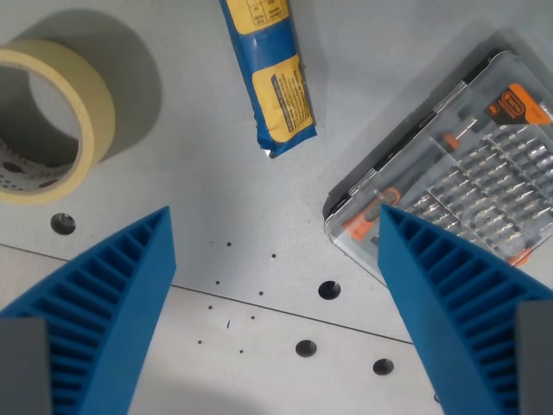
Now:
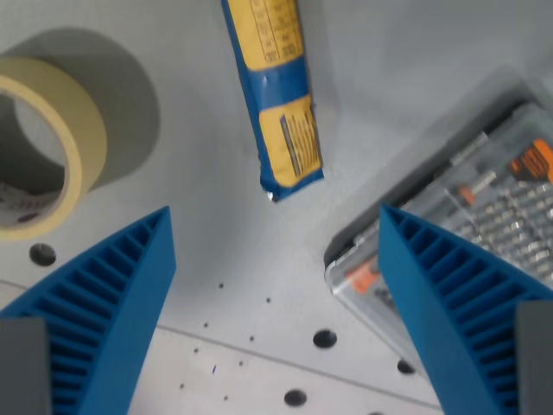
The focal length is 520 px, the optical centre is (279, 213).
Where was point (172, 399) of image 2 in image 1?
[191, 355]
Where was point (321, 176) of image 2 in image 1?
[315, 134]
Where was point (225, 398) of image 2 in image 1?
[241, 351]
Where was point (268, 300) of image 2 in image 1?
[273, 256]
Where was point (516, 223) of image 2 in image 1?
[500, 165]
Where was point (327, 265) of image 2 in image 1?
[325, 218]
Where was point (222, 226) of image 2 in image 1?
[226, 187]
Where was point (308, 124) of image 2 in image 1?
[298, 81]
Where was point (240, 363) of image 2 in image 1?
[252, 317]
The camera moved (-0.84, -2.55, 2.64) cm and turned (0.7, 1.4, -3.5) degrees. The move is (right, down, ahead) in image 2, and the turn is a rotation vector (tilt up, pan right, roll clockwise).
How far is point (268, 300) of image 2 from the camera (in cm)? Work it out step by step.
In image 1: (273, 256)
Lens distortion: small
Corrected for the turn = (273, 256) rotated by (-0.7, -1.4, 3.5) degrees = (257, 262)
Disparity in y = 262 − 300 = -38 px
Pixels from centre = 262 − 213 = 49 px
Depth = (focal length × move down − pixels from centre × move ahead) ÷ disparity = (520 × (-2.55) − 49 × 2.64) ÷ (-38) = (-1326 − 129.36) ÷ (-38) = -1455.36 ÷ (-38) = 38.3 cm
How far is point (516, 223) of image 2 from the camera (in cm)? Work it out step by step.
In image 1: (500, 165)
Lens distortion: small
Corrected for the turn = (500, 165) rotated by (-0.7, -1.4, 3.5) degrees = (487, 185)
Disparity in y = 185 − 223 = -38 px
Pixels from centre = 185 − 213 = -28 px
Depth = (focal length × move down − pixels from centre × move ahead) ÷ disparity = (520 × (-2.55) − (-28) × 2.64) ÷ (-38) = (-1326 − (-73.92)) ÷ (-38) = -1252.08 ÷ (-38) = 32.9 cm
